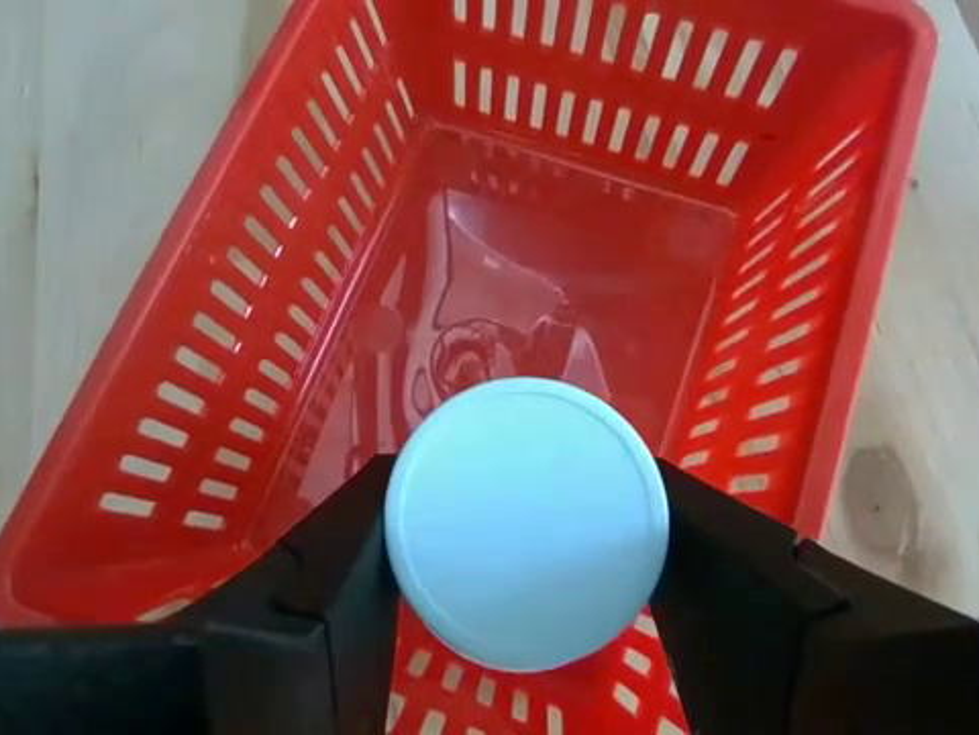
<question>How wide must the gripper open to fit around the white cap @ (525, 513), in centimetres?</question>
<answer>About 3.5 centimetres.</answer>
